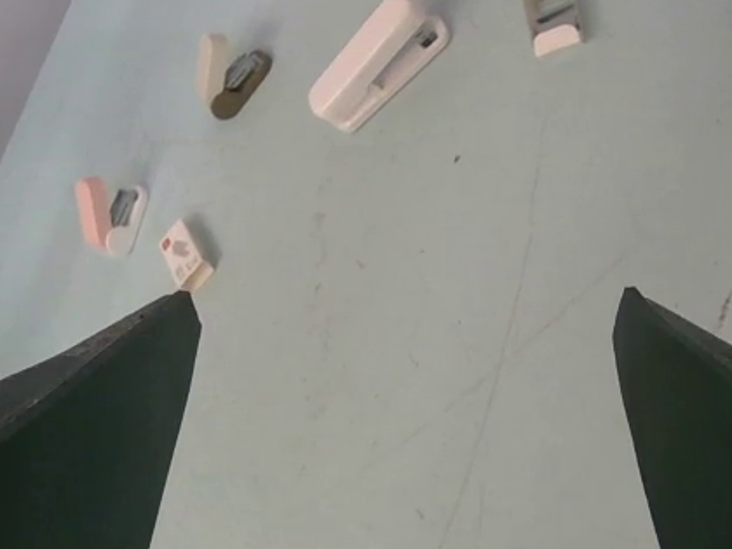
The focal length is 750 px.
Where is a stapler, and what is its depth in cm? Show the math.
Pixel: (401, 40)
Edge pixels: (329, 121), (425, 11)
Apparent size = sqrt((425 - 329)**2 + (121 - 11)**2) = 146 px
Actual size ~ 10.0 cm
Distance from the camera = focal length * actual size / apparent size = 750 * 10.0 / 146 = 51.4 cm
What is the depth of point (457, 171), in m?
0.486
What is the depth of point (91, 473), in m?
0.099
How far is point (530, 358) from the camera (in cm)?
41.8
